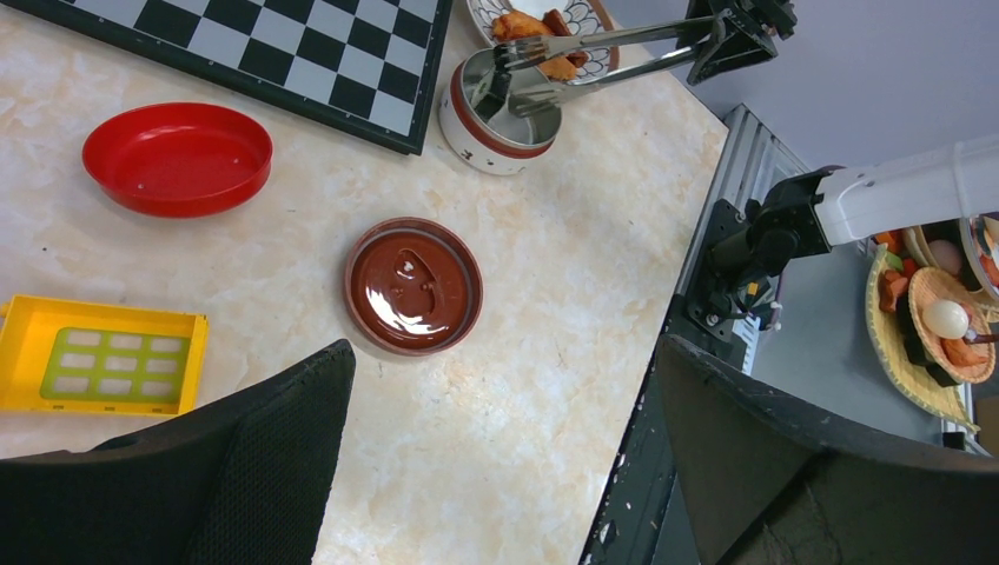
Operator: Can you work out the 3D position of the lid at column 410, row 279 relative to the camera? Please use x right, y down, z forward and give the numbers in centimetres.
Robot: (-8.2, -0.3, 42.8)
